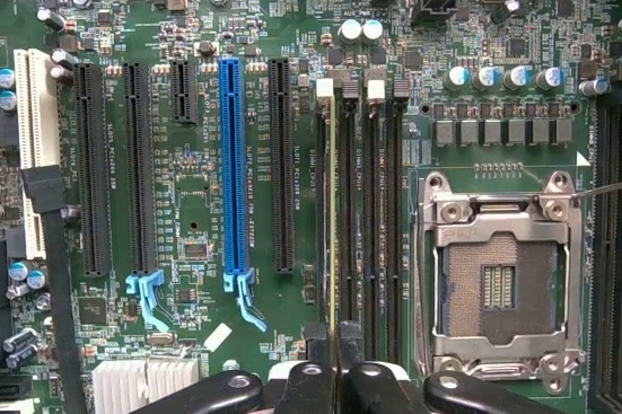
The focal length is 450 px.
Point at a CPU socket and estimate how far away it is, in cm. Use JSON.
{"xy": [502, 279], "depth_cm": 19.8}
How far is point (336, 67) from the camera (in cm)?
19.4
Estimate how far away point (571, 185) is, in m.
0.198
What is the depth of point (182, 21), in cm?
19.2
